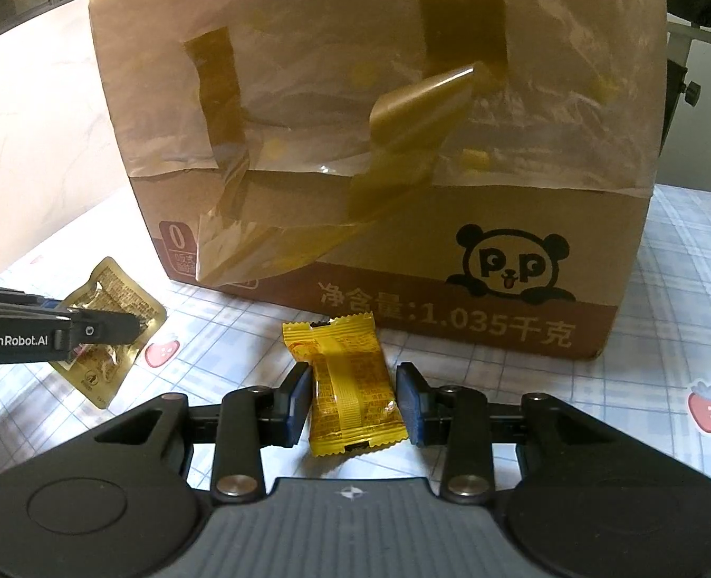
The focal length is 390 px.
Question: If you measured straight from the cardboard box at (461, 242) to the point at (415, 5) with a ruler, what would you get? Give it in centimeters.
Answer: Roughly 9.5 cm.

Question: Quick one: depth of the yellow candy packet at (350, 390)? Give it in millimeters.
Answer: Roughly 141 mm.

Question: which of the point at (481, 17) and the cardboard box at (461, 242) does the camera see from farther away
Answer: The cardboard box at (461, 242).

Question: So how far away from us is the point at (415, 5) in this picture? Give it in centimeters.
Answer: Roughly 10.6 cm.

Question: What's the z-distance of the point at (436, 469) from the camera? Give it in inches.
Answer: Roughly 5.4 in.

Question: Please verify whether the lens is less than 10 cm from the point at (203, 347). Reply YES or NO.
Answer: NO.

